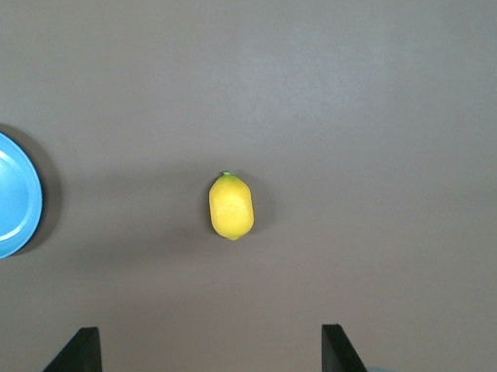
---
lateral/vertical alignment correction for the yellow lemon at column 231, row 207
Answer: Right: 8 mm; up: 6 mm.
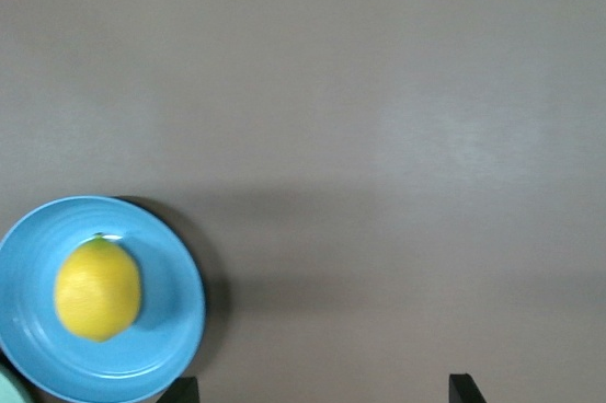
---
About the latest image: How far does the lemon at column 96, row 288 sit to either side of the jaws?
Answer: Left: 195 mm.
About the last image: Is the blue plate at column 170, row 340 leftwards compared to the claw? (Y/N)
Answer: Y.
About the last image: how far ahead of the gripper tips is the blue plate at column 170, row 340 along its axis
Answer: 227 mm.
